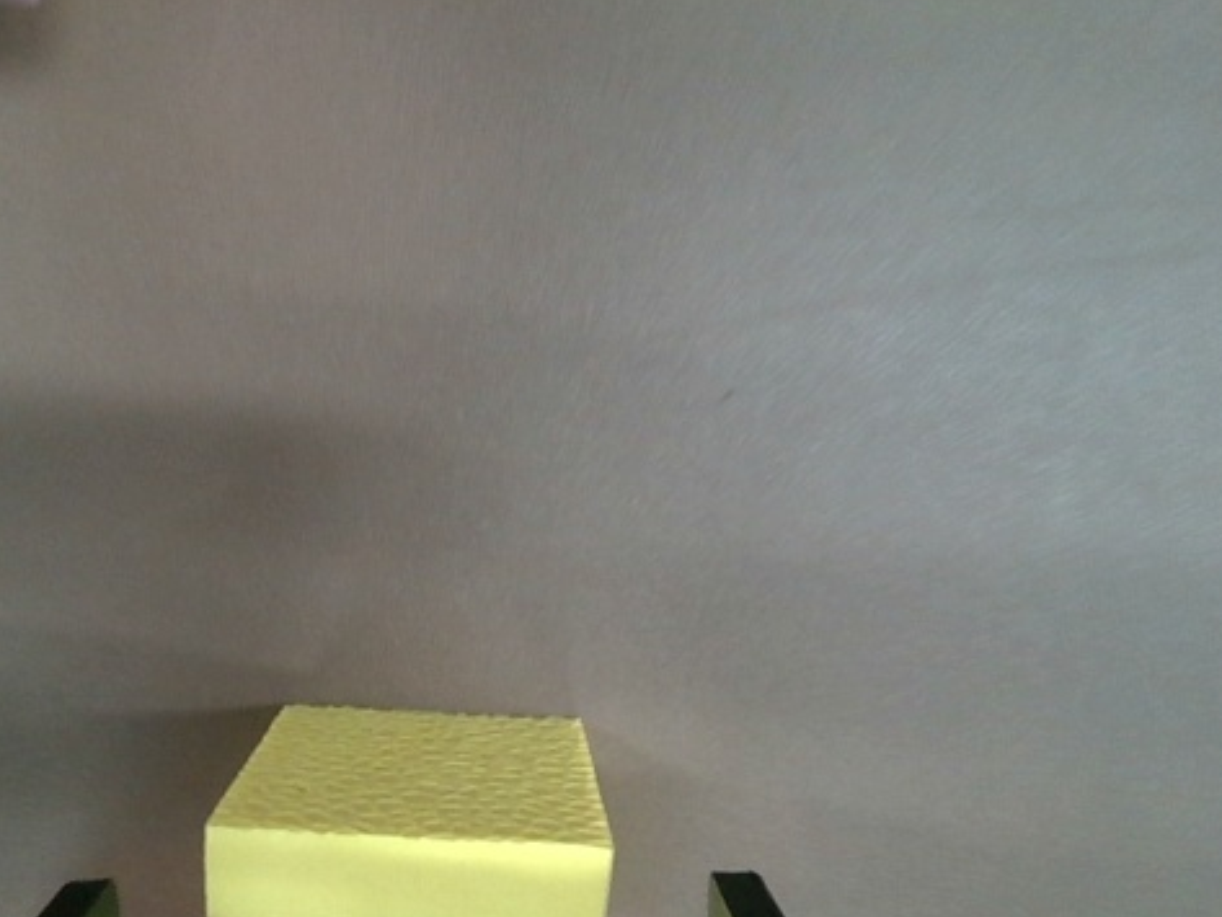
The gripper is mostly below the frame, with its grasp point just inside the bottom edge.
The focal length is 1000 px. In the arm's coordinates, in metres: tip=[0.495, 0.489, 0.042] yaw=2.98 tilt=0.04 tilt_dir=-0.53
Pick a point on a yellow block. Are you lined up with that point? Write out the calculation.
Yellow block: pixel (409, 864)
Where the gripper would land: (415, 894)
Offset right in the image ≈ 0.002 m
Offset up in the image ≈ 0.015 m
Image right, in the arm's axes = (cos(yaw), sin(yaw)) = (cos(2.98), sin(2.98)) = (-0.987, 0.161)
Image up, in the arm's axes = (-sin(yaw), cos(yaw)) = (-0.161, -0.987)
Move = offset right * image right + offset up * image up = 0.002 * (-0.987, 0.161) + 0.015 * (-0.161, -0.987) = (-0.004, -0.014) m
Target = tip + move = (0.495, 0.489) + (-0.004, -0.014) = (0.491, 0.475) m
Length of the move = sqrt((-0.004)^2 + (-0.014)^2) = 0.015 m
Lined up (within 0.02 m)? 0.015 < 0.02, so yes
